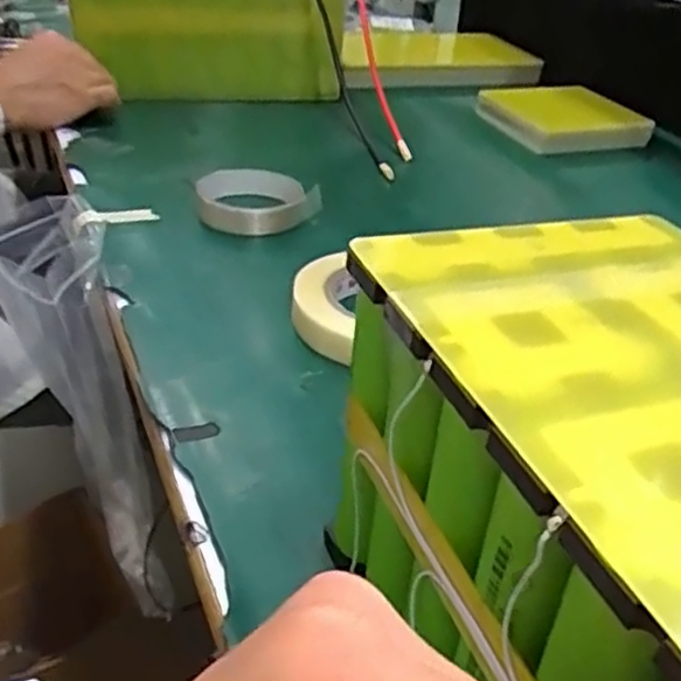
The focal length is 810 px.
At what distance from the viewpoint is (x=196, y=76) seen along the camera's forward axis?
94.0 centimetres

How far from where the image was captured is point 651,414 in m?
0.21

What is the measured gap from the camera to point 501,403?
21.4cm

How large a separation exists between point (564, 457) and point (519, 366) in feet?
0.13

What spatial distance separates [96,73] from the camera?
2.534 ft

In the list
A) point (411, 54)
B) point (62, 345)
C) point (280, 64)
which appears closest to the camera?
point (62, 345)

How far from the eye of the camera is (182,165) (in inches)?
28.17

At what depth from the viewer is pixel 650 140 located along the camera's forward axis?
0.87 metres

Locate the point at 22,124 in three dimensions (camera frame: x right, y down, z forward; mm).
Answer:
(-292, -198, 776)

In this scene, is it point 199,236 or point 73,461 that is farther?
point 73,461

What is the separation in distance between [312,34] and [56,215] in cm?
39.0

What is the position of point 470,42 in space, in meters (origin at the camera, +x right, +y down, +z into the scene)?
(0.190, -0.432, 1.209)

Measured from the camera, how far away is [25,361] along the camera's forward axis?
83.3cm

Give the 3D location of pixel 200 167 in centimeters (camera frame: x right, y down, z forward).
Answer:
(-11.8, -14.5, 70.2)

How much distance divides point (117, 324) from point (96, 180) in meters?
0.23

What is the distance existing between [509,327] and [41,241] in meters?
0.54

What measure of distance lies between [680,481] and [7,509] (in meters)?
0.95

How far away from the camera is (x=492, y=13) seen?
1206 mm

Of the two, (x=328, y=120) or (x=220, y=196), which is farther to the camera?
(x=328, y=120)

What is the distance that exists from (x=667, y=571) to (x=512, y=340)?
9.1 cm

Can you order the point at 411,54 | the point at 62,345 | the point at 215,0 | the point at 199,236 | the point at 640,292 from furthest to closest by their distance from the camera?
the point at 411,54, the point at 215,0, the point at 199,236, the point at 62,345, the point at 640,292

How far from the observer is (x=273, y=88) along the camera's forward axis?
1.00 metres
